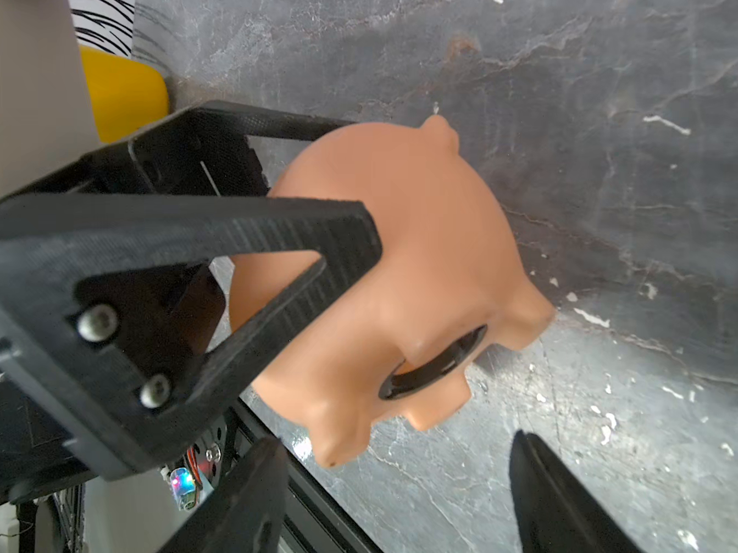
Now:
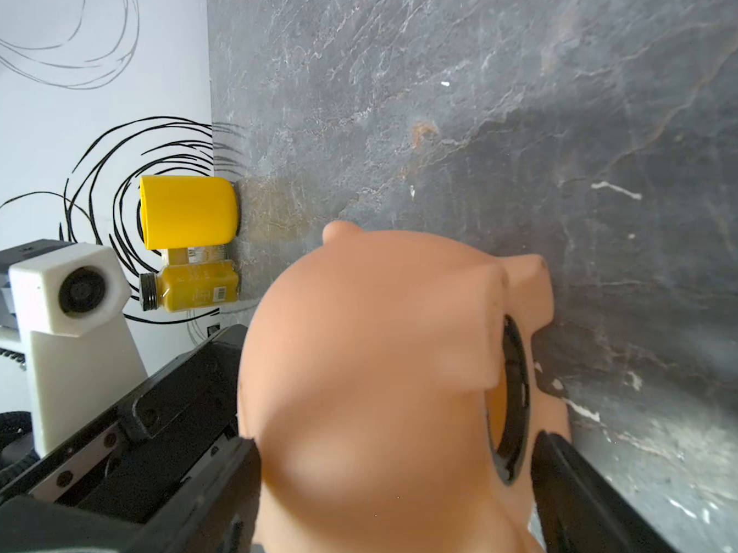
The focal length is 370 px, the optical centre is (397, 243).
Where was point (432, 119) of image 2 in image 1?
[475, 35]
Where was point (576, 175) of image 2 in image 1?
[630, 108]
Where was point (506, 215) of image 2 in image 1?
[546, 140]
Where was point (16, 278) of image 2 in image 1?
moved
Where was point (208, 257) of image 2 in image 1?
hidden
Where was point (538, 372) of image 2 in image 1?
[552, 287]
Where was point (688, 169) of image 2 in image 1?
out of view
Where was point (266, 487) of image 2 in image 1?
moved
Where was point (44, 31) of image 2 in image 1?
out of view
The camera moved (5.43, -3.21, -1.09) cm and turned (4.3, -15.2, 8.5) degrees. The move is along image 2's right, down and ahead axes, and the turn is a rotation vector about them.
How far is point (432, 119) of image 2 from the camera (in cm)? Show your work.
In image 1: (475, 35)
Lens distortion: small, but non-square pixels can throw off triangulation
Estimated depth ≈ 18.4 cm
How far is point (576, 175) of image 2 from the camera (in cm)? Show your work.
In image 1: (630, 108)
Lens distortion: small, but non-square pixels can throw off triangulation
Estimated depth ≈ 12.9 cm
